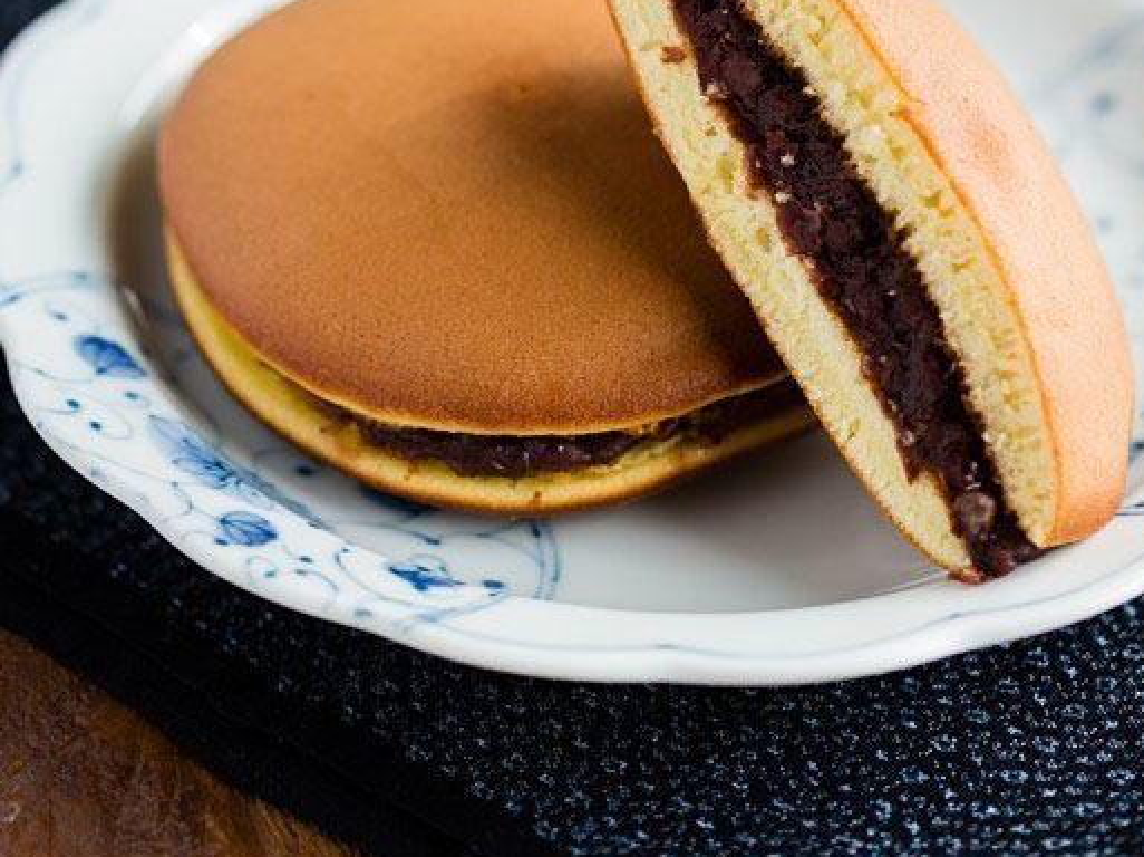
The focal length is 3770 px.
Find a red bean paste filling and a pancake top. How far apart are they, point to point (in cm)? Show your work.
Red bean paste filling: at (844, 244), depth ≈ 44.1 cm
Pancake top: at (453, 206), depth ≈ 45.4 cm
Difference in the image plane ≈ 4.7 cm
Depth difference = 45.4 - 44.1 = 1.3 cm
Total distance = √(difference in the image plane² + depth difference²) = √(4.7² + 1.3²) = 4.9 cm
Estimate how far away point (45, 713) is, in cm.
44.4
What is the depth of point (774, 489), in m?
0.462
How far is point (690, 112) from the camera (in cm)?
45.3
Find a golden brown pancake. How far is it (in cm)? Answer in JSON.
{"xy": [873, 208], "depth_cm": 43.9}
